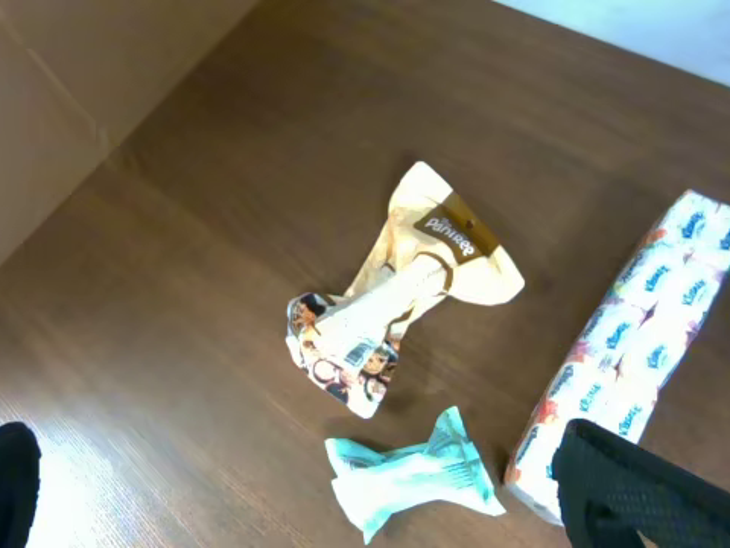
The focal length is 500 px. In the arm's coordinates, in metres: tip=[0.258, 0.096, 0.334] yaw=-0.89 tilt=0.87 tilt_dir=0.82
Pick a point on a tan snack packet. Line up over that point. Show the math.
Tan snack packet: at (414, 282)
Spot straight below the gripper: (375, 479)
Offset right in the image: about 0.039 m
Offset up in the image: about 0.159 m
Image right, in the arm's axes = (cos(yaw), sin(yaw)) = (cos(-0.89), sin(-0.89)) = (0.629, -0.777)
Image up, in the arm's axes = (-sin(yaw), cos(yaw)) = (0.777, 0.629)
Move = offset right * image right + offset up * image up = 0.039 * (0.629, -0.777) + 0.159 * (0.777, 0.629) = (0.148, 0.070) m
Target = tip + move = (0.258, 0.096) + (0.148, 0.070) = (0.406, 0.166) m
Distance to move = sqrt(0.148^2 + 0.070^2) = 0.164 m
Lined up before moving (within 0.02 m)? 0.164 >= 0.02, so no
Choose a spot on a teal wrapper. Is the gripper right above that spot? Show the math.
Teal wrapper: at (414, 481)
Spot straight below the gripper: (375, 479)
Offset right in the image: about 0.029 m
Offset up in the image: about -0.001 m
Image right, in the arm's axes = (cos(yaw), sin(yaw)) = (cos(-0.89), sin(-0.89)) = (0.629, -0.777)
Image up, in the arm's axes = (-sin(yaw), cos(yaw)) = (0.777, 0.629)
Move = offset right * image right + offset up * image up = 0.029 * (0.629, -0.777) + (-0.001) * (0.777, 0.629) = (0.017, -0.023) m
Target = tip + move = (0.258, 0.096) + (0.017, -0.023) = (0.275, 0.073) m
Distance to move = sqrt(0.017^2 + (-0.023)^2) = 0.029 m
Lined up (within 0.02 m)? 0.029 >= 0.02, so no
